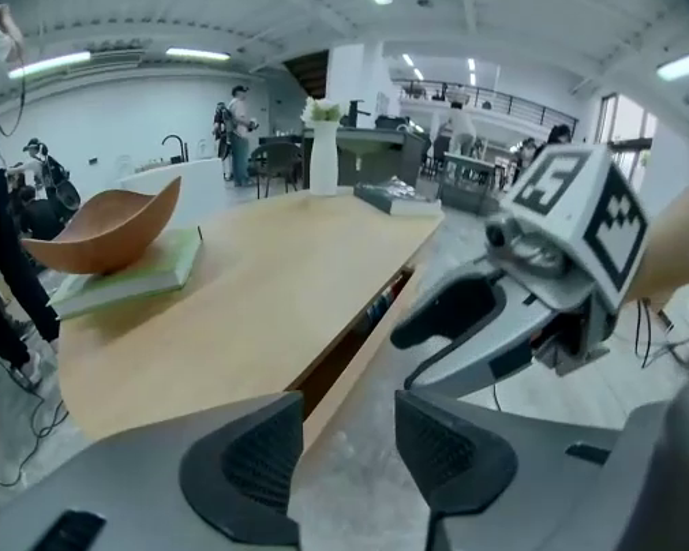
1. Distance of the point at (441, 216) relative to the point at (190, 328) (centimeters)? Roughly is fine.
Estimated: 63cm.
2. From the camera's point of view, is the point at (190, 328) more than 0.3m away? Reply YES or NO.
NO
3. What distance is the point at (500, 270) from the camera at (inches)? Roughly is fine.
5in, roughly.
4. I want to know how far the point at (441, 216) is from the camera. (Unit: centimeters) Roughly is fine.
57cm or so.
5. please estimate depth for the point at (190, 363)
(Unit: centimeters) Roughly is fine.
14cm, roughly.
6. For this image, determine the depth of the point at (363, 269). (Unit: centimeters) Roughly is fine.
About 28cm from the camera.
